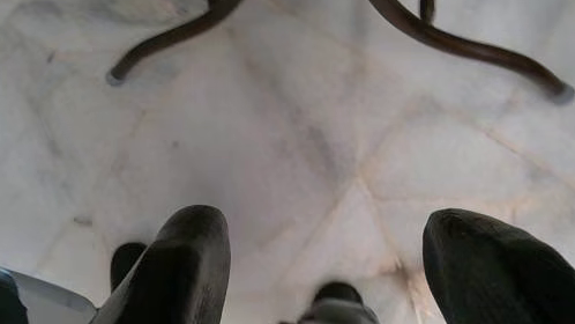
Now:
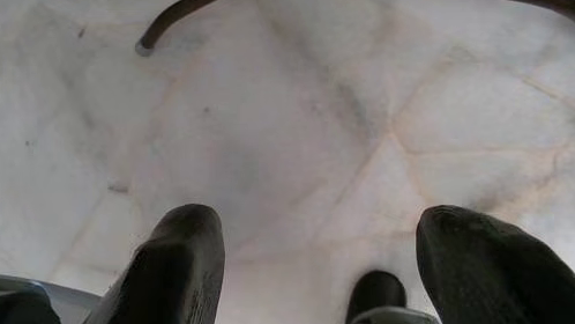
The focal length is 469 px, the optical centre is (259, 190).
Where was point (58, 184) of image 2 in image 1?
[18, 213]
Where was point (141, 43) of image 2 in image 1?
[112, 72]
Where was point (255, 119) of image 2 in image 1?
[225, 157]
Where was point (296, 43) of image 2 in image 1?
[269, 83]
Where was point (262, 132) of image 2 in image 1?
[232, 170]
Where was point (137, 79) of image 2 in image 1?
[107, 109]
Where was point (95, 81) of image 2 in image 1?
[62, 108]
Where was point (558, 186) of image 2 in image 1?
hidden
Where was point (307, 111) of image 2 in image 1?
[278, 152]
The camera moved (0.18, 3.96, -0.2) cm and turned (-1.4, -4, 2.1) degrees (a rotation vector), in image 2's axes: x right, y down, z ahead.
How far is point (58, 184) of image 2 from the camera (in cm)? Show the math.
Match in image 1: (18, 213)
Lens distortion: small
Without the rotation = (18, 213) rotated by (1.4, 4, -2.1) degrees = (59, 209)
Shift in y = 209 - 184 = 25 px
Pixels from centre = 209 - 190 = 19 px
Depth = (focal length * move down - pixels from centre * move ahead) / shift = (469 * 3.96 - 19 * (-0.2)) / 25 = (1857.24 - (-3.8)) / 25 = 1861.04 / 25 = 74.4 cm
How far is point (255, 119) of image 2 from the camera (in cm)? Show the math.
Match in image 1: (225, 157)
Lens distortion: small
Without the rotation = (225, 157) rotated by (1.4, 4, -2.1) degrees = (256, 146)
Shift in y = 146 - 119 = 27 px
Pixels from centre = 146 - 190 = -44 px
Depth = (focal length * move down - pixels from centre * move ahead) / shift = (469 * 3.96 - (-44) * (-0.2)) / 27 = (1857.24 - 8.8) / 27 = 1848.44 / 27 = 68.5 cm
